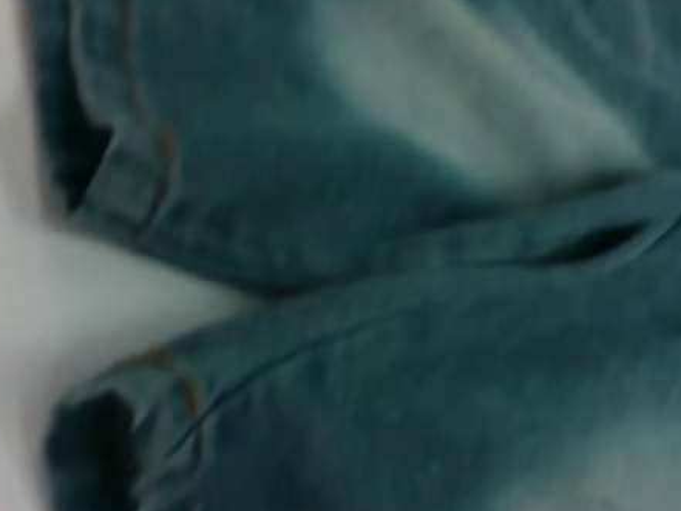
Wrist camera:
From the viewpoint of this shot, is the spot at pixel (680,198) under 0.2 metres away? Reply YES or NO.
NO

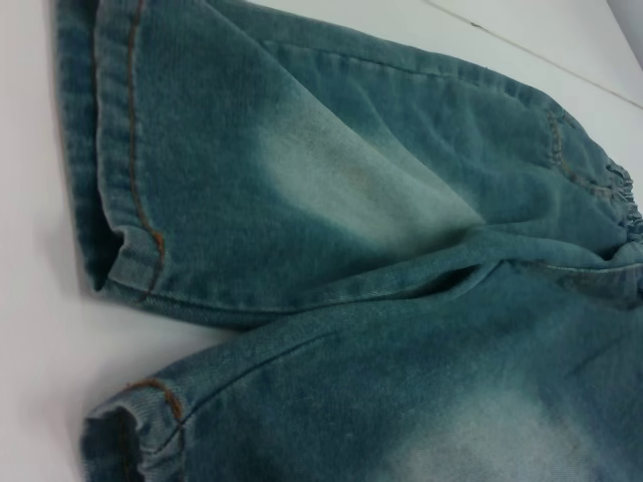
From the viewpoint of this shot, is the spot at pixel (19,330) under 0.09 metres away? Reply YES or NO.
NO

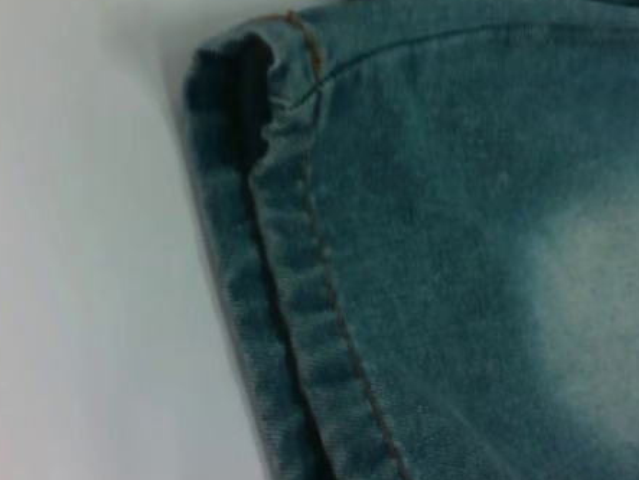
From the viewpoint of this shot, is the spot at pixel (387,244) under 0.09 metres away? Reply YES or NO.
NO

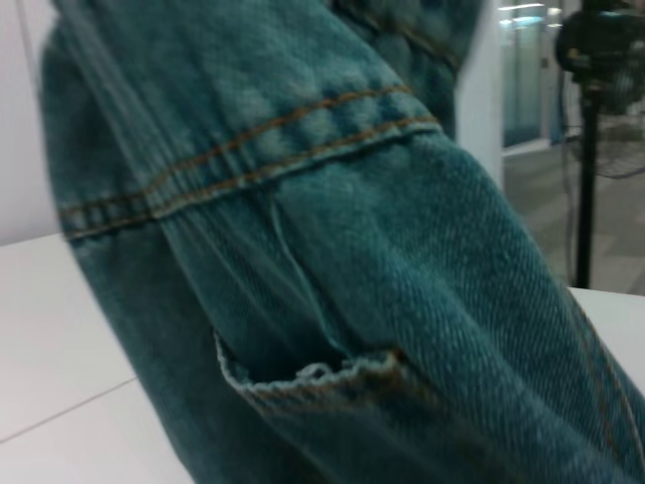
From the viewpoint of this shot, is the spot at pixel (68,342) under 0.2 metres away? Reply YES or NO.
NO

